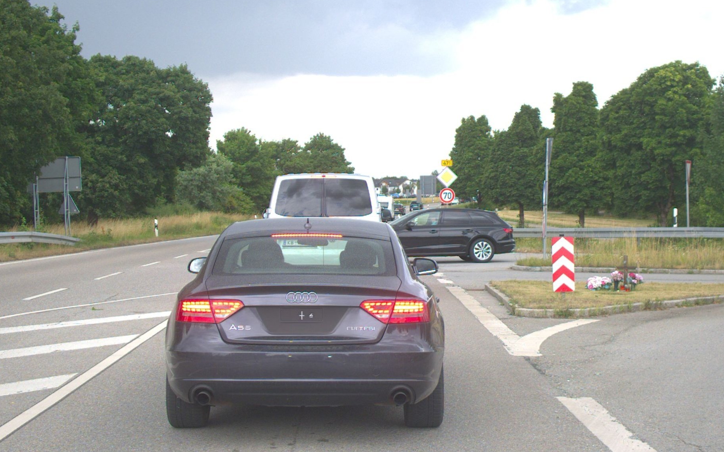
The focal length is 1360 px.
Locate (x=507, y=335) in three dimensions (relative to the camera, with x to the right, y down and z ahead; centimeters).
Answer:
(168, 125, 1569)

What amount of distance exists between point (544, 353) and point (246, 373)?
633 cm

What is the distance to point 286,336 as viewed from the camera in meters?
8.21

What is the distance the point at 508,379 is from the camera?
11.8 m

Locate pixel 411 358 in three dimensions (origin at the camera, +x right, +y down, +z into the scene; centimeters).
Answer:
(29, 79, 811)

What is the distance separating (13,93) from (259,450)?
36.8m

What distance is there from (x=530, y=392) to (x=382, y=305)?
10.4 feet

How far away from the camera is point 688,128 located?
69904 millimetres

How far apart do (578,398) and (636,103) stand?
63.9 meters

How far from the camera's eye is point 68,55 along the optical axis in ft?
155

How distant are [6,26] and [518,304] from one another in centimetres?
2910

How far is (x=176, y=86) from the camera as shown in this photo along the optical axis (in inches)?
3056

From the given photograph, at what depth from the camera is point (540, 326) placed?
16781mm

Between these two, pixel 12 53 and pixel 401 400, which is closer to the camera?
pixel 401 400

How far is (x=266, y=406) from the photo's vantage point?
8076 mm

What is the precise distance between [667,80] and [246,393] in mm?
65591

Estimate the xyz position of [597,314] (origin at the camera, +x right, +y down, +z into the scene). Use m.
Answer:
(3.08, 1.15, 17.82)

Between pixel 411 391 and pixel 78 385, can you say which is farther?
pixel 78 385

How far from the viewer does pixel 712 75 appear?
71405 mm

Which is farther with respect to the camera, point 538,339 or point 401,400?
point 538,339

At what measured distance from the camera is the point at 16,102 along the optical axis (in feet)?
139

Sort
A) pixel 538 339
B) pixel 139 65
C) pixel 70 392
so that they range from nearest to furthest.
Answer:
pixel 70 392
pixel 538 339
pixel 139 65

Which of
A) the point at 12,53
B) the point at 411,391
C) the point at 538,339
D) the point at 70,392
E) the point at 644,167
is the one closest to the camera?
the point at 411,391
